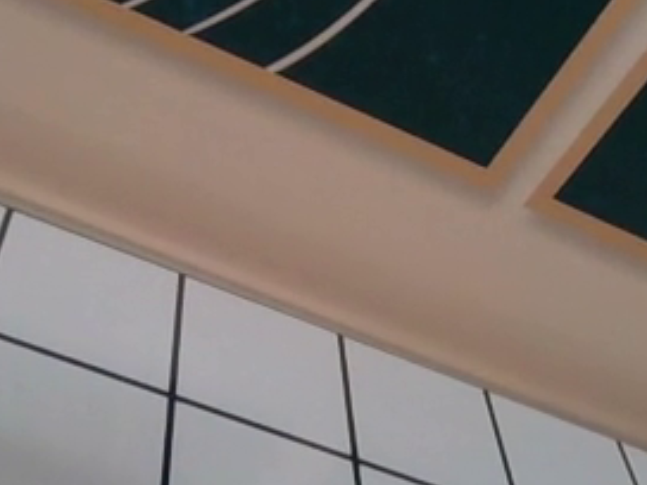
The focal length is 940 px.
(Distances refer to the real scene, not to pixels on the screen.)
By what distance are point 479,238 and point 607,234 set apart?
0.07m

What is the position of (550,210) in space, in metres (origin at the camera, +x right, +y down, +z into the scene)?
(0.125, -0.016, 0.559)

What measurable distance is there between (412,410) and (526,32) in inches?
8.02

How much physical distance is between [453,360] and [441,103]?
0.555 feet

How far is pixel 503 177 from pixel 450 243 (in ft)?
0.16

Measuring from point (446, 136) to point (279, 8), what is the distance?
0.376 feet

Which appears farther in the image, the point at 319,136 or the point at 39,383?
the point at 319,136

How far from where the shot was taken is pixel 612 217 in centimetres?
56.5

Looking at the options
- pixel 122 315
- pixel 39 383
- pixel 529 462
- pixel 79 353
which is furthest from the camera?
pixel 529 462

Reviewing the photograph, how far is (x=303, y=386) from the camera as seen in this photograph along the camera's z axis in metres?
0.50

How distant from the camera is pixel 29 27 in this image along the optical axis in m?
0.48

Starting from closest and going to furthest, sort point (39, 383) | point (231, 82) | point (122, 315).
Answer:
point (39, 383), point (122, 315), point (231, 82)

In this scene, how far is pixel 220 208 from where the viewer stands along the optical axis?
54.1 cm

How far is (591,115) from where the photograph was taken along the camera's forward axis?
1.739 feet

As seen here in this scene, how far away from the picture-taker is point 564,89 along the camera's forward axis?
0.52m

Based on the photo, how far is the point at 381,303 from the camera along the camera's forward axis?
0.58 metres

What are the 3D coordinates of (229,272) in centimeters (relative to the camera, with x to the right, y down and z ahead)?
(-5.6, 1.8, 56.2)

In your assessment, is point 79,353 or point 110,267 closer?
point 79,353

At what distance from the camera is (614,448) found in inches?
23.83

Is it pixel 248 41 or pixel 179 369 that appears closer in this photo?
pixel 179 369

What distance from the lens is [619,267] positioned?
58.4 cm

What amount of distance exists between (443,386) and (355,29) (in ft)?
0.69

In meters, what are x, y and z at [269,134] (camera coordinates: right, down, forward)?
(-0.030, -0.057, 0.520)
